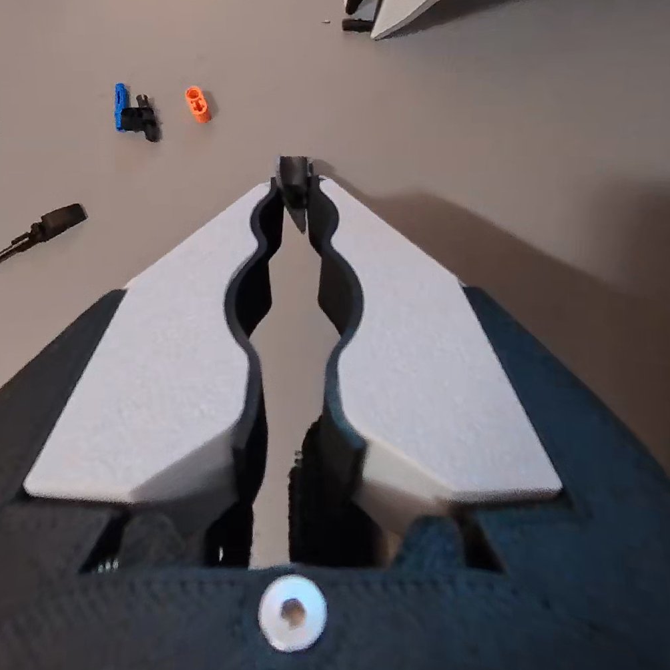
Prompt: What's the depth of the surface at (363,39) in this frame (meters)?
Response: 0.23 meters

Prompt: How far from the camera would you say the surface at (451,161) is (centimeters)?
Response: 22 centimeters

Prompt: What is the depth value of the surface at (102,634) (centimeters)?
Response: 5 centimeters

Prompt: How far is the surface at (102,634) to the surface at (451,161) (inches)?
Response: 8 inches

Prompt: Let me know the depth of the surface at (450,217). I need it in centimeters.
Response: 22 centimeters

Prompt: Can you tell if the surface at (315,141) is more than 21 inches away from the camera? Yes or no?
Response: No

